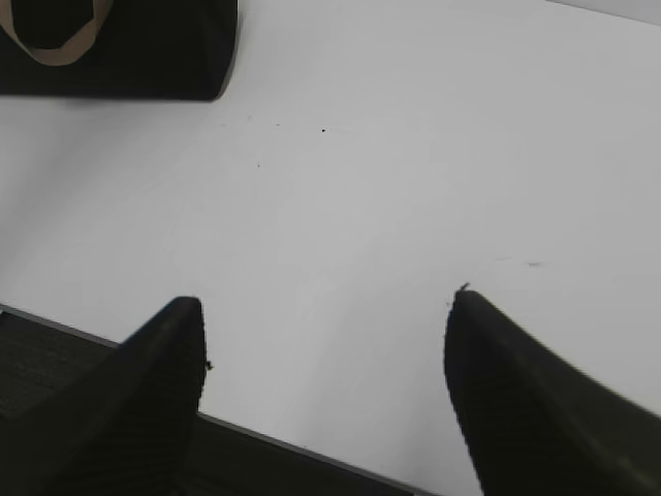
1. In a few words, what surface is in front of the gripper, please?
A plain white tabletop
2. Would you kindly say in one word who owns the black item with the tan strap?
Unknown
3. I'd like to know which is nearer the camera: the point at (354, 358) or the point at (396, 102).
the point at (354, 358)
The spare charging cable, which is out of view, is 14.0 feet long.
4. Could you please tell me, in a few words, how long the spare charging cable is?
14.0 feet long
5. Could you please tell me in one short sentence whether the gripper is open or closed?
The gripper is open.
6. Of the two, the bag located at (123, 51) and the point at (217, 370), which is closest to the camera?
the point at (217, 370)
